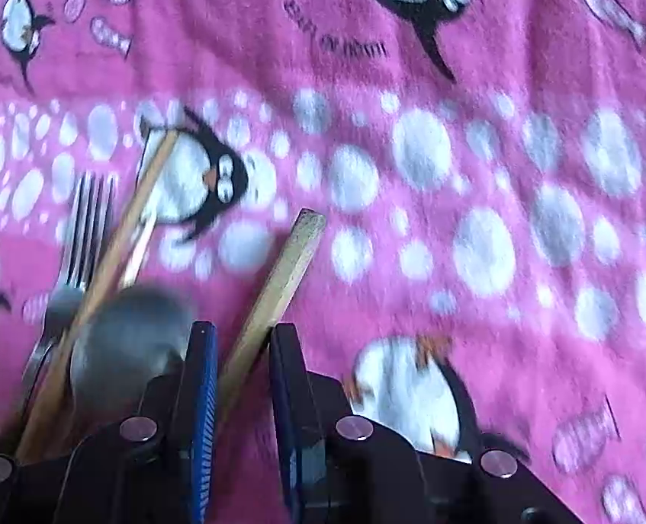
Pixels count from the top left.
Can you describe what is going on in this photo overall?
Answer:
A black gripper reaches over a pink cloth printed with penguins, fish and pale spots, with a wooden stick between its jaws. To the left lie a metal fork, a spoon and another wooden stick.
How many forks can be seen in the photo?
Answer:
Just one fork
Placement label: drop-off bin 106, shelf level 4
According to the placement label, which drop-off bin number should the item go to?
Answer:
The item should go to drop-off bin 106.
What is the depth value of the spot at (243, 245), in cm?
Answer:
15.0 cm
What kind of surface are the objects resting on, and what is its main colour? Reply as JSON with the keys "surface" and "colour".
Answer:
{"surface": "cloth", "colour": "pink"}
